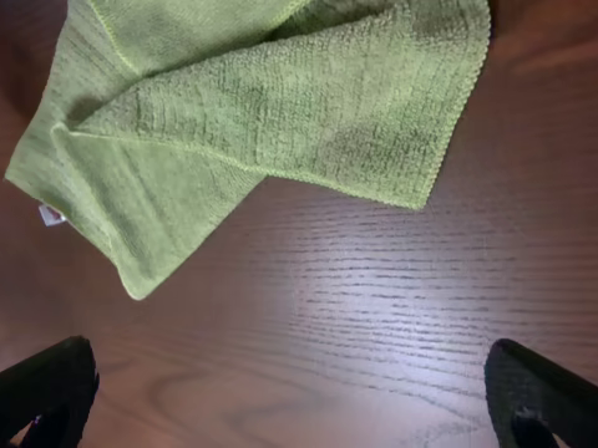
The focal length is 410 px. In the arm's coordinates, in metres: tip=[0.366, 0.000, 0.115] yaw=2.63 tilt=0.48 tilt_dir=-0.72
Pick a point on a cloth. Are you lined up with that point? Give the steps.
Cloth: at (212, 93)
Spot straight below the gripper: (403, 218)
Offset right in the image ≈ -0.101 m
Offset up in the image ≈ 0.058 m
Image right, in the arm's axes = (cos(yaw), sin(yaw)) = (cos(2.63), sin(2.63)) = (-0.872, 0.490)
Image up, in the arm's axes = (-sin(yaw), cos(yaw)) = (-0.490, -0.872)
Move = offset right · image right + offset up · image up = -0.101 · (-0.872, 0.490) + 0.058 · (-0.490, -0.872) = (0.060, -0.100) m
Target = tip + move = (0.366, 0.000) + (0.060, -0.100) = (0.426, -0.100) m
Distance to move = √(0.060² + (-0.100)²) = 0.117 m
Lined up (within 0.02 m)? 0.117 ≥ 0.02, so no
